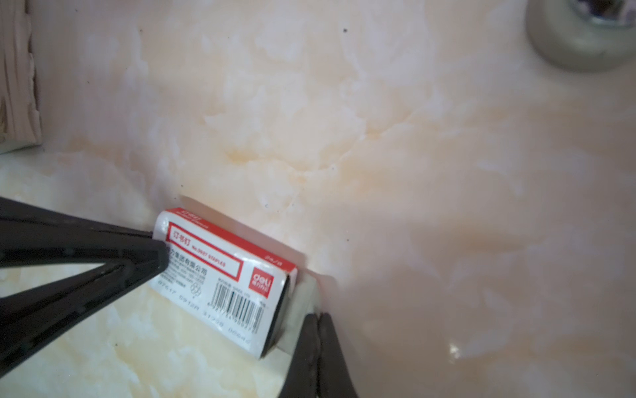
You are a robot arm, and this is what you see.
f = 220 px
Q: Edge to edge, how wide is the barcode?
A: 1.2 cm.
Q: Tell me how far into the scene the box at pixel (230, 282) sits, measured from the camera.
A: 9.9 cm.
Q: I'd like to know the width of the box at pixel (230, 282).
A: 4.1 cm.
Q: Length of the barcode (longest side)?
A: 2.5 cm.
